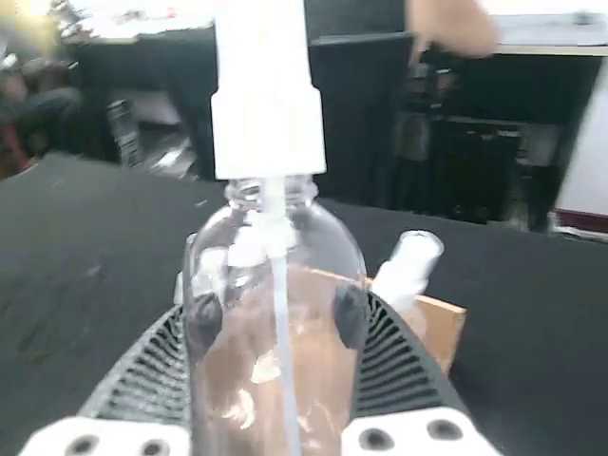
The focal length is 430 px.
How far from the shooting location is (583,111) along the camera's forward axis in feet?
5.004

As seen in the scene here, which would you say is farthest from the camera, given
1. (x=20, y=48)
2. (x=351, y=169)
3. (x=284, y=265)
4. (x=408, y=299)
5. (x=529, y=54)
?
(x=20, y=48)

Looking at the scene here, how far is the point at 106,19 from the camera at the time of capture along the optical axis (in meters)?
2.046

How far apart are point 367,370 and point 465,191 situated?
176.4 centimetres

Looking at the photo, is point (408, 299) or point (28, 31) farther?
point (28, 31)

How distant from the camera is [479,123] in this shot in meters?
1.571

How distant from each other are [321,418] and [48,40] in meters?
2.327

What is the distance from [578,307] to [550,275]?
38 millimetres

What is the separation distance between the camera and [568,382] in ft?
0.947

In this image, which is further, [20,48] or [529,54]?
[20,48]

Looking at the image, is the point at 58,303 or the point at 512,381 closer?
the point at 512,381

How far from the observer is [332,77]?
697 millimetres

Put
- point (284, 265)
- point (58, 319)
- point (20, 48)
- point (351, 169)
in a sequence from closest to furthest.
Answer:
point (284, 265) → point (58, 319) → point (351, 169) → point (20, 48)

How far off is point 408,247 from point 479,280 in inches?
7.75

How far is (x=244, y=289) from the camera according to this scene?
9.9cm

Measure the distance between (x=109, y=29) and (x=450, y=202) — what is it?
174.0 centimetres

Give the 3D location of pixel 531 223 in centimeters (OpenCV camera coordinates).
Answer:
(87.5, 0.0, 162.5)

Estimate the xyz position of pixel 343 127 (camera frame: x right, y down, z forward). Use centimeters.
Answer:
(8.1, -17.2, 77.1)

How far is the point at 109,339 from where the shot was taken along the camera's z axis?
346mm

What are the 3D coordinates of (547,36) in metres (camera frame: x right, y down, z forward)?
(0.839, -0.630, 1.453)

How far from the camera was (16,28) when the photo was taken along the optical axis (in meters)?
1.819

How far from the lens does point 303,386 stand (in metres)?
0.102

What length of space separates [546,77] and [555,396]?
4.966 ft
